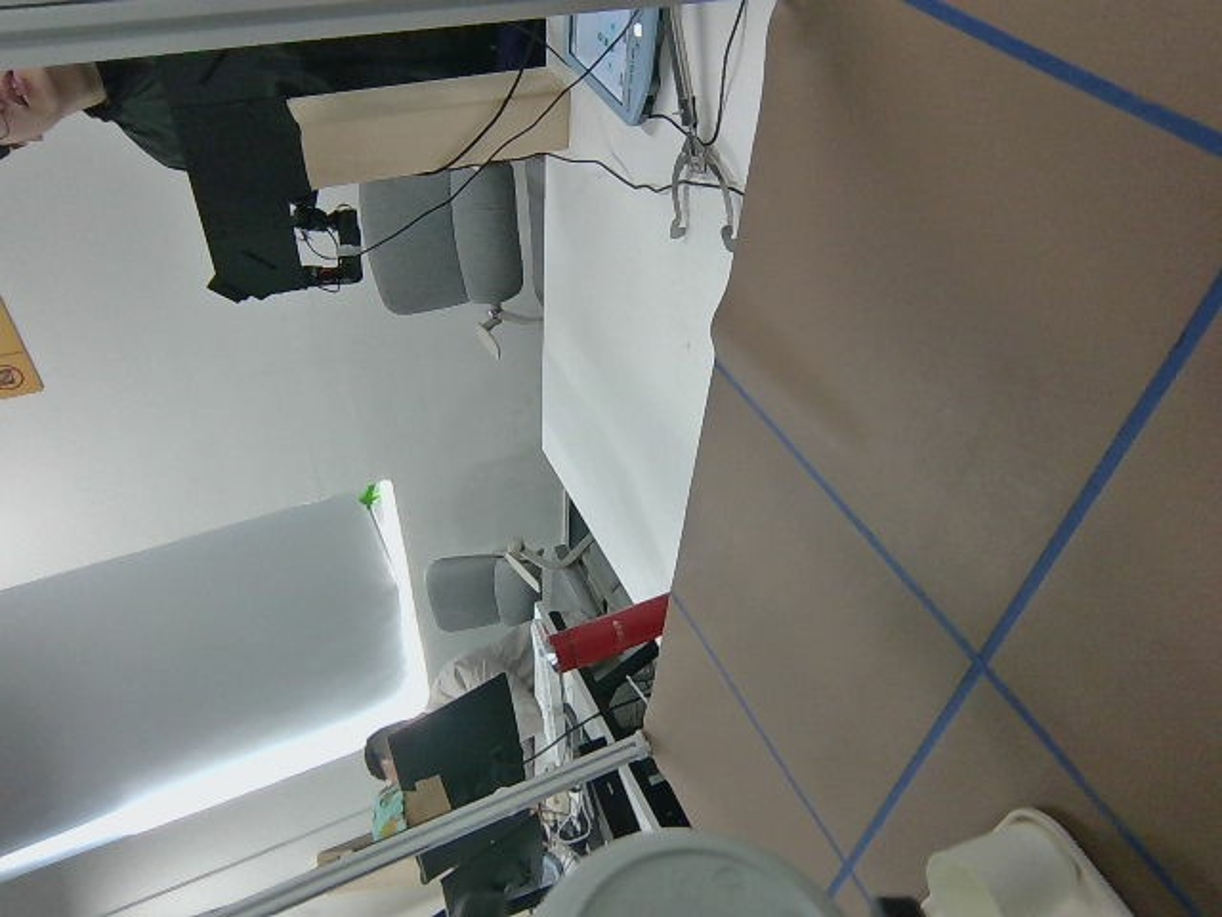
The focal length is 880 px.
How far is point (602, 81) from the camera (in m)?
1.156
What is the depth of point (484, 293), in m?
2.594
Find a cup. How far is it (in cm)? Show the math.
Location: (1012, 870)
Edges: (927, 869), (1075, 869)
Size in pixels = 1075 − 927 = 148 px
Physical size ≈ 10.2 cm
Distance from the camera = focal length × physical size / size in pixels = 880 × 10.2 / 148 = 60.6 cm
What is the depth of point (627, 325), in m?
1.362
